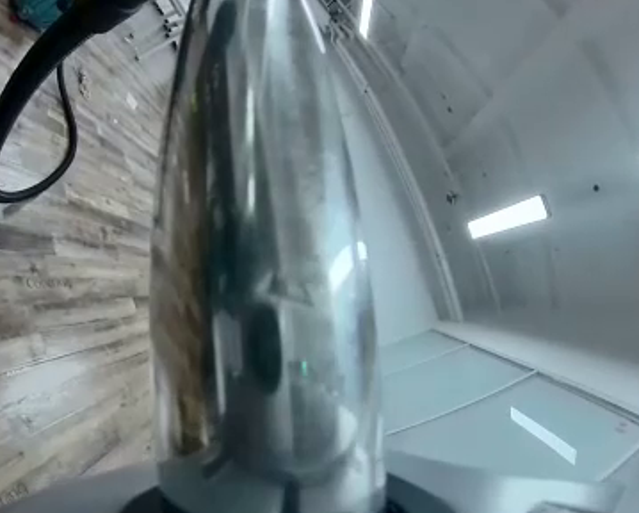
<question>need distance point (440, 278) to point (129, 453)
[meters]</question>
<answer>Roughly 4.172 meters.</answer>
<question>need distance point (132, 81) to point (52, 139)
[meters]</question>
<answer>Roughly 1.776 meters.</answer>
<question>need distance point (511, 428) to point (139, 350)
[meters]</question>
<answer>Roughly 2.206 meters.</answer>
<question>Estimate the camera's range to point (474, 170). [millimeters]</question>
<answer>I'd say 3904 millimeters.</answer>
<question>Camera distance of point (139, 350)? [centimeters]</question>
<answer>The depth is 106.0 centimeters.</answer>
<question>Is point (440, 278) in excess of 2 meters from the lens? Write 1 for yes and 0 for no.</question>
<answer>1</answer>
